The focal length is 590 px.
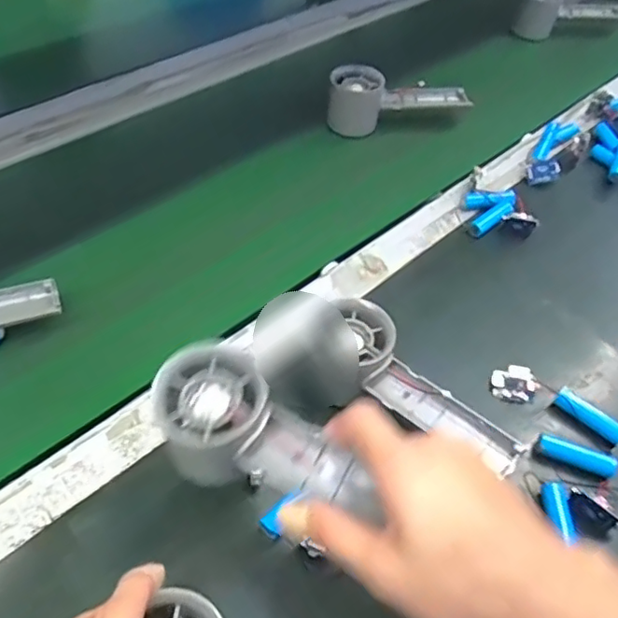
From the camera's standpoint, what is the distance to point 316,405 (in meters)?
0.418

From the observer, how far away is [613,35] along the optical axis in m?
0.828

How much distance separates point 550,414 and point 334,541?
0.235 meters

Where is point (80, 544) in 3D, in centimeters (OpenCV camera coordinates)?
(-13.6, 14.0, 35.1)

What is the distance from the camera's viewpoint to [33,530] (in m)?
0.353

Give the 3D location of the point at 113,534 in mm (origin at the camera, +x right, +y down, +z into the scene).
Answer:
(-117, 135, 355)

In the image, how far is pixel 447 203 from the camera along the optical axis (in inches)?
22.03

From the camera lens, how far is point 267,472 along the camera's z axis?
299mm

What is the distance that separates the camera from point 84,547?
0.351 m

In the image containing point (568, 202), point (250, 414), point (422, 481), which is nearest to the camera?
point (422, 481)

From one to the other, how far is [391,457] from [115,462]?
0.201m

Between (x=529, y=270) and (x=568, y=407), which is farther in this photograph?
(x=529, y=270)

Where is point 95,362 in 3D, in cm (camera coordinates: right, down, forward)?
(-24.6, 6.2, 68.1)

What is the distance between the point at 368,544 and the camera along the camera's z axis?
0.263 meters

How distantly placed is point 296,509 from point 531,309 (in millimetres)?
299

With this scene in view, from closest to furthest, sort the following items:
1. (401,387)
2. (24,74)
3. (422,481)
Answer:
(422,481), (401,387), (24,74)

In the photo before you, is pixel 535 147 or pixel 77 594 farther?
pixel 535 147

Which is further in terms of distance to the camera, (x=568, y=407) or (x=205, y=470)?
(x=568, y=407)

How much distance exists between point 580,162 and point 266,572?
1.634ft

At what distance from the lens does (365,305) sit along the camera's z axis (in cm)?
40.9

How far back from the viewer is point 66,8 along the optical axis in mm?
1024

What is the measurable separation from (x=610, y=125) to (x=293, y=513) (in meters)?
0.578

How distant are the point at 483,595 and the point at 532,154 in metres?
0.488
